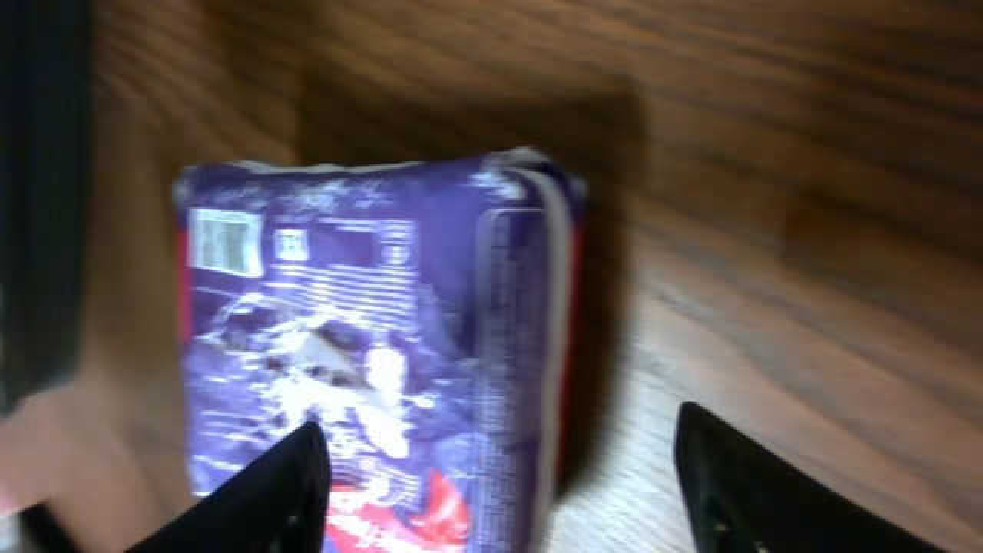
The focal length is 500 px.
The side offset from the fingertips to the purple packet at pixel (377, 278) works out to 1.0 in left.
To point right at the white barcode label at pixel (226, 231), I need to shift 3.0 in left and 0.9 in up.
Along where the gripper points, the separation between its tips and the purple packet is 1.5 in.
